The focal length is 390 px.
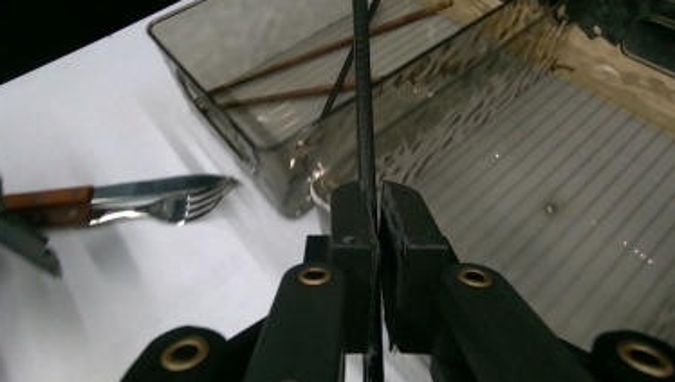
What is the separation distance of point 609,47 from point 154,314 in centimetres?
36.0

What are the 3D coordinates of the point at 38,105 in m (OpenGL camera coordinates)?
(-0.267, 0.077, -0.342)

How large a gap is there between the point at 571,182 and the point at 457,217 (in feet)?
0.267

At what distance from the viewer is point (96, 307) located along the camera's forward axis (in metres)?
0.240

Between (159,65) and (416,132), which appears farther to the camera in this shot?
(159,65)

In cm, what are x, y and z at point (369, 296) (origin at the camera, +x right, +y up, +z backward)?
(0.6, -2.0, -7.6)

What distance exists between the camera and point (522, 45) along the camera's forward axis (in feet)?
0.816

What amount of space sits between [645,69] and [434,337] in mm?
304

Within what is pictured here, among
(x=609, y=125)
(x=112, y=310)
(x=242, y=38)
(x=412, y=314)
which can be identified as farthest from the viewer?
(x=242, y=38)

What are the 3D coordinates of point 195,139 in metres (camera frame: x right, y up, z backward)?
(-0.112, 0.041, -0.307)

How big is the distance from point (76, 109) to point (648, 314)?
17.22 inches

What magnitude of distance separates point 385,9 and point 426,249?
0.361 m

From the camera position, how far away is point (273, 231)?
0.849 feet

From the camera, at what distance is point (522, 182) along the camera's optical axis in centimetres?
26.3

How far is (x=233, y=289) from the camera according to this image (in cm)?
24.0

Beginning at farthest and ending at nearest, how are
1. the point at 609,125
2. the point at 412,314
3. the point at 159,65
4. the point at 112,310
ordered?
the point at 159,65
the point at 609,125
the point at 112,310
the point at 412,314

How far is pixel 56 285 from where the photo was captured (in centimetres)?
24.9

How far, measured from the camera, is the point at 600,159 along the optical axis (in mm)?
269

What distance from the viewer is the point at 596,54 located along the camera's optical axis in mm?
294

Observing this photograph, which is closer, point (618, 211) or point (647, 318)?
point (647, 318)

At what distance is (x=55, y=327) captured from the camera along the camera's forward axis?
235 mm

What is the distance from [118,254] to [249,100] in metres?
0.150
